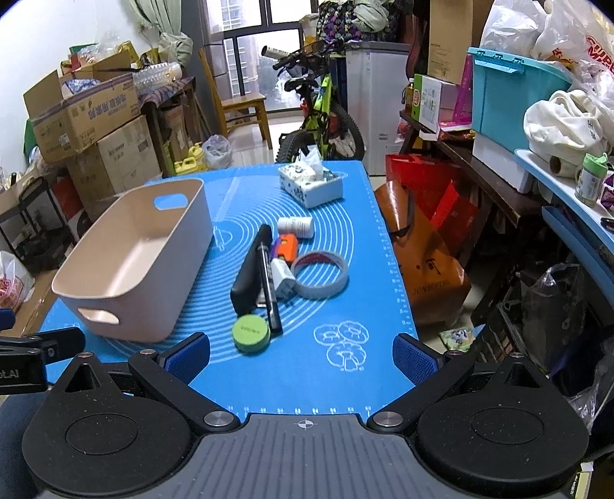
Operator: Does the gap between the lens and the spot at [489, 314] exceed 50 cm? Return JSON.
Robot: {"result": true}
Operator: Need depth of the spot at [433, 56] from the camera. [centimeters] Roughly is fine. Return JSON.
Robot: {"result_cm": 83}
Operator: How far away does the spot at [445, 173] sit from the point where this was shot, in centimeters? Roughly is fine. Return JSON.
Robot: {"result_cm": 103}
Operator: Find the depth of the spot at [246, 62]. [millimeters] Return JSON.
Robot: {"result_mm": 2521}
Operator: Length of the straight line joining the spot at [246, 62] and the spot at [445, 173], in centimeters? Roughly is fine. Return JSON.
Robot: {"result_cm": 271}
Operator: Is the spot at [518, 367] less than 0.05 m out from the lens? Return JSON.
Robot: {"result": false}
